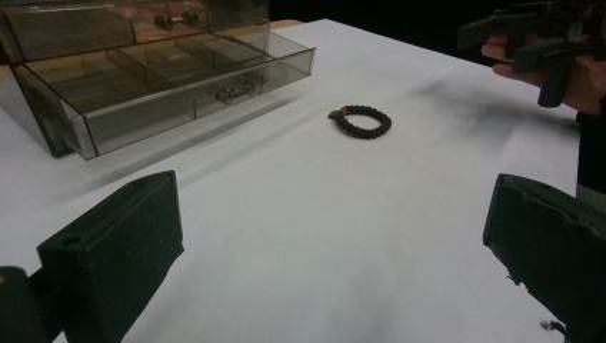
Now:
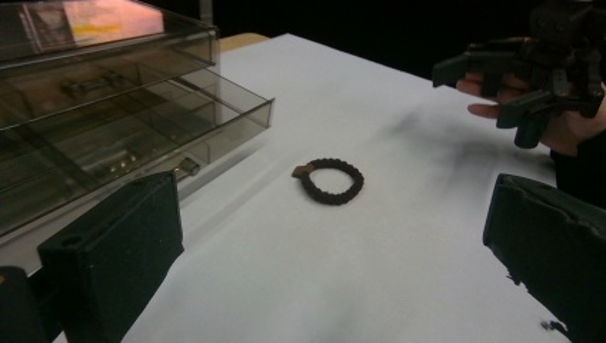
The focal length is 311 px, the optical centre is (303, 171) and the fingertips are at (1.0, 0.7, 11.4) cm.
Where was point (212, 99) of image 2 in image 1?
[261, 53]
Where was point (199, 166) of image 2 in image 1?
[254, 89]
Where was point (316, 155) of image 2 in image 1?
[350, 103]
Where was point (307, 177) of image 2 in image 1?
[341, 117]
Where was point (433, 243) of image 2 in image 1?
[452, 172]
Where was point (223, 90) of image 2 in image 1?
[271, 44]
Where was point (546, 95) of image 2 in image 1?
[560, 41]
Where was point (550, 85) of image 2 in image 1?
[565, 33]
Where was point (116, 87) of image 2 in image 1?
[193, 26]
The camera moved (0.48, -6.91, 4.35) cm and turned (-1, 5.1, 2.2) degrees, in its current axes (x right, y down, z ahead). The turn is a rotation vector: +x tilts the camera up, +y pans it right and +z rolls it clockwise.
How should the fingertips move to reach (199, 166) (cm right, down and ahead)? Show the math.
Same point in image 1: (254, 89)
Lens distortion: small
Corrected for the turn = (254, 89) rotated by (1, -5.1, -2.2) degrees = (222, 84)
Shift in y = 84 − 166 = -82 px
Pixels from centre = 84 − 171 = -87 px
Depth = (focal length × move down − pixels from centre × move ahead) / shift = (311 × (-6.91) − (-87) × 4.35) / (-82) = (-2149.01 − (-378.45)) / (-82) = -1770.56 / (-82) = 21.6 cm
Right of the camera = (x − centre x) × depth / focal length = (199 − 303) × 21.6 / 311 = -7.2 cm
Down from the camera = (y − centre y) × depth / focal length = (166 − 171) × 21.6 / 311 = -0.3 cm
From the fingertips = (right, down, depth) − fingertips = (-7.2, -0.3, 21.6) − (1.0, 0.7, 11.4) = (-8.2, -1.0, 10.2) cm
Would closing now pinch that exact spot? no
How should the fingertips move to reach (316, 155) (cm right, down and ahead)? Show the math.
Same point in image 1: (350, 103)
Lens distortion: small
Corrected for the turn = (350, 103) rotated by (1, -5.1, -2.2) degrees = (319, 97)
Shift in y = 97 − 155 = -58 px
Pixels from centre = 97 − 171 = -74 px
Depth = (focal length × move down − pixels from centre × move ahead) / shift = (311 × (-6.91) − (-74) × 4.35) / (-58) = (-2149.01 − (-321.9)) / (-58) = -1827.11 / (-58) = 31.5 cm
Right of the camera = (x − centre x) × depth / focal length = (316 − 303) × 31.5 / 311 = 1.3 cm
Down from the camera = (y − centre y) × depth / focal length = (155 − 171) × 31.5 / 311 = -1.6 cm
From the fingertips = (right, down, depth) − fingertips = (1.3, -1.6, 31.5) − (1.0, 0.7, 11.4) = (0.3, -2.3, 20.1) cm
Would closing now pinch that exact spot? no
